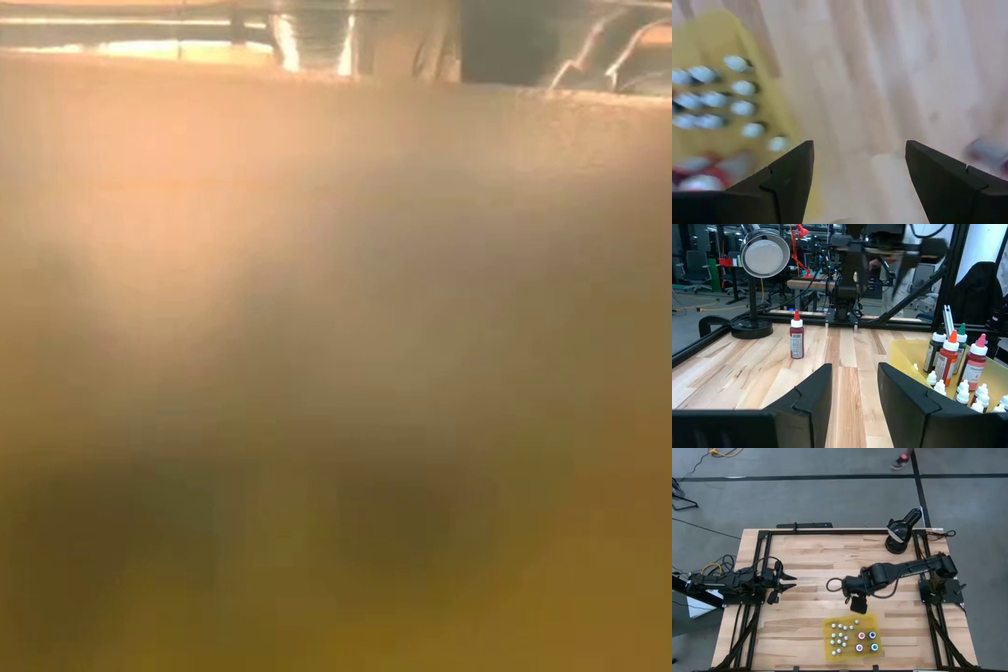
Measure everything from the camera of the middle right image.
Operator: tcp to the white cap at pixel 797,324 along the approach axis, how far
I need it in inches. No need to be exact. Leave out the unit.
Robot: 14
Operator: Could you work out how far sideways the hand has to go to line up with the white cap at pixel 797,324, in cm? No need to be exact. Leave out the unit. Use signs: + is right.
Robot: -11
